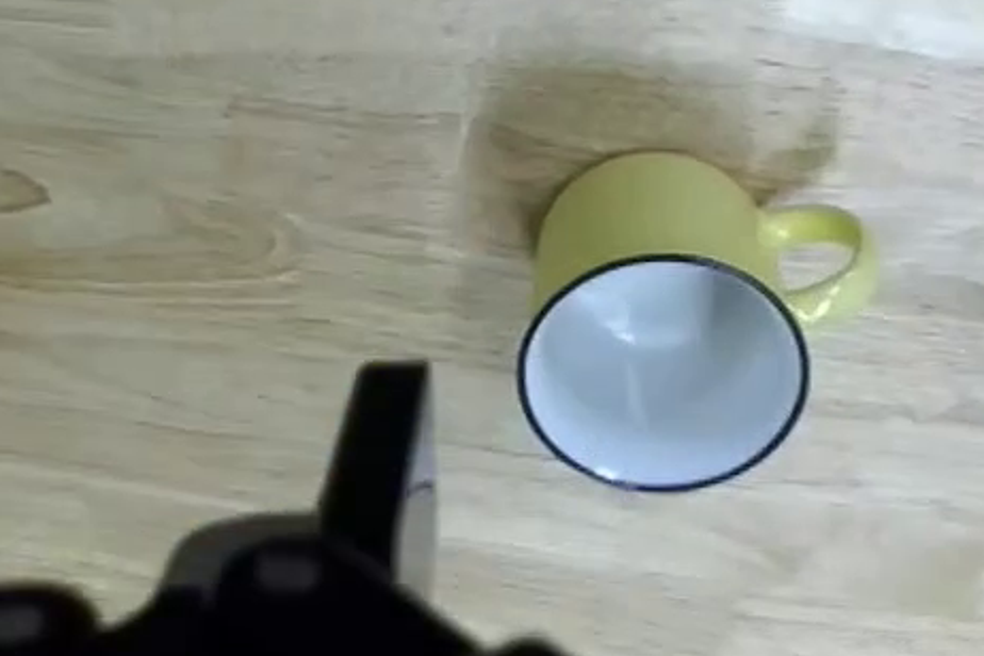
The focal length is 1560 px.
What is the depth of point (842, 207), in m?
0.58
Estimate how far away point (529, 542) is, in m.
0.67
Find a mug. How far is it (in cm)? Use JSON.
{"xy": [659, 371], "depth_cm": 56.5}
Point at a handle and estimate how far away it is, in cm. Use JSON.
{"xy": [791, 228], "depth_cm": 55.4}
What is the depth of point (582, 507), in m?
0.66
